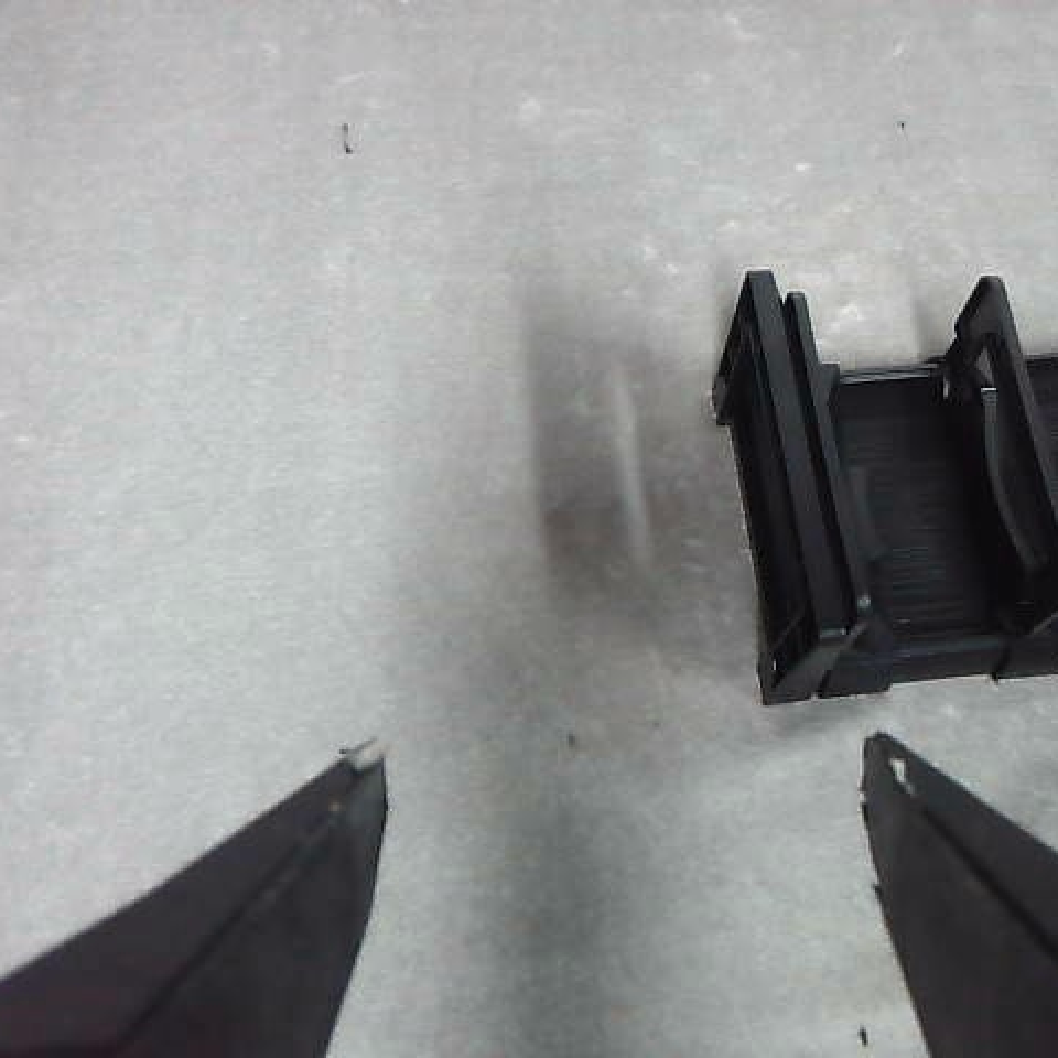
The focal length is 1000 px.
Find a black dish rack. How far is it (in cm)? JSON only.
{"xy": [986, 508], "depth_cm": 35.4}
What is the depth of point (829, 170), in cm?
42.6
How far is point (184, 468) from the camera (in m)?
0.363
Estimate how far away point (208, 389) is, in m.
0.375
